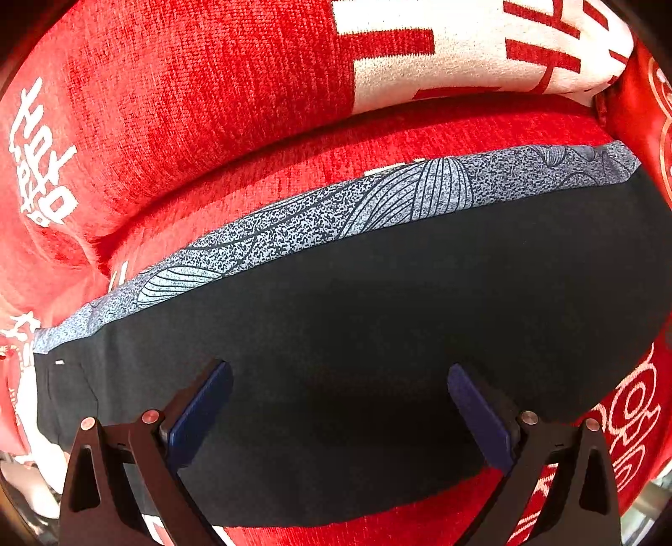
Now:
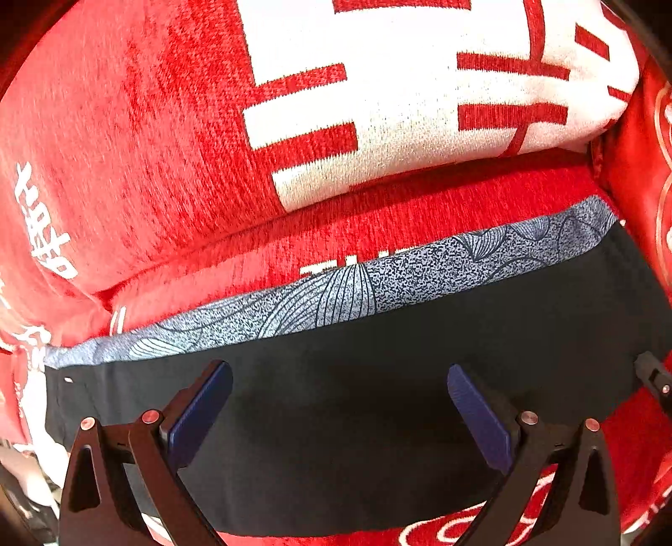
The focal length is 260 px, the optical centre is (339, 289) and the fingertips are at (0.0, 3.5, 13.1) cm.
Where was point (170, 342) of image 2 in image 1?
[203, 264]
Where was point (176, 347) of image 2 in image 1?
[211, 270]
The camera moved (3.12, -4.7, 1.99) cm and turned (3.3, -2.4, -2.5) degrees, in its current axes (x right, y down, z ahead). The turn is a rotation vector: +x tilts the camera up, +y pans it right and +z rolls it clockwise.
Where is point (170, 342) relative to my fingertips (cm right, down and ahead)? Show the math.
In image 1: (203, 264)
Lens distortion: too large to triangulate
Depth ≈ 15.8 cm
Right of the camera ≈ -12.4 cm
Down from the camera ≈ 3.9 cm
From the fingertips = (right, down, depth) − fingertips = (-12.4, 3.9, 15.8) − (0.0, 3.5, 13.1) = (-12.4, 0.4, 2.7) cm
Between the fingers? no
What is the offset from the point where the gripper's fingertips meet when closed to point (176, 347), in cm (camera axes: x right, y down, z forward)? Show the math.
In image 1: (211, 270)
Lens distortion: too large to triangulate
Depth ≈ 16.0 cm
Right of the camera ≈ -12.0 cm
Down from the camera ≈ 4.3 cm
From the fingertips = (right, down, depth) − fingertips = (-12.0, 4.3, 16.0) − (0.0, 3.5, 13.1) = (-12.0, 0.8, 2.9) cm
Between the fingers? no
